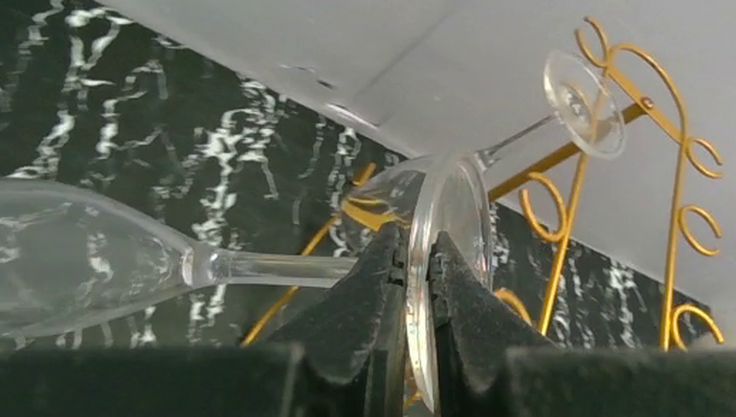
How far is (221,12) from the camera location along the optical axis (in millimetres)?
584

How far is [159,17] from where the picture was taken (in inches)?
23.44

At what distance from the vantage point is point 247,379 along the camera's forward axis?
0.034 metres

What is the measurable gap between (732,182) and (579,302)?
0.248 m

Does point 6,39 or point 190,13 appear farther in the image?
point 190,13

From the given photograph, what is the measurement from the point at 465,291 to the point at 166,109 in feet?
1.715

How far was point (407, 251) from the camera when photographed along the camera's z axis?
5.05 inches

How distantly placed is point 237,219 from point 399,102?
0.722ft

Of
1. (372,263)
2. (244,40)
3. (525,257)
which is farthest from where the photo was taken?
(525,257)

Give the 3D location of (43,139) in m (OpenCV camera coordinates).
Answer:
(-0.255, -0.055, 0.505)

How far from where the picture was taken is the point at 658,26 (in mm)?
537

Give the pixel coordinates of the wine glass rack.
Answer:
[685,159]

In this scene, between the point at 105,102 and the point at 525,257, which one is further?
the point at 525,257

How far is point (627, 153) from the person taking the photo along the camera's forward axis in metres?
0.698

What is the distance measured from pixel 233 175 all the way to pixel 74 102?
14.4 cm

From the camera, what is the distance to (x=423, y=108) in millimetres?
675

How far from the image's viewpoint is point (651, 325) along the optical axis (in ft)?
2.905

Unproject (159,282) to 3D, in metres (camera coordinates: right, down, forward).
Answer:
(-0.062, 0.022, 0.191)
